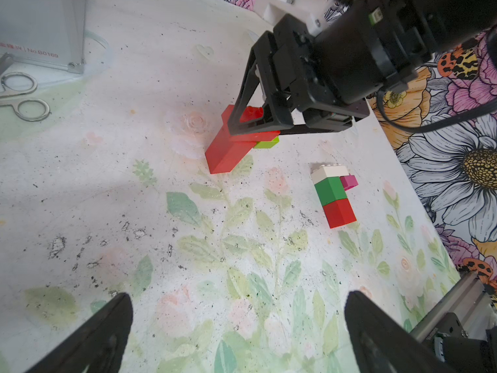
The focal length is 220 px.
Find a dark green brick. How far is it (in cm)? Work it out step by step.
Position in the image: (330, 189)
Edge pixels: (318, 194), (342, 186)
Apparent span = √((342 − 318)² + (194 − 186)²) = 25 px
True span ≈ 4.3 cm
Depth = focal length × true span ÷ apparent span = 220 × 4.3 ÷ 25 = 37.8 cm
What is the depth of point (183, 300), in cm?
23.3
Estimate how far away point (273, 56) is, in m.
0.163
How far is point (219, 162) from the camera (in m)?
0.285
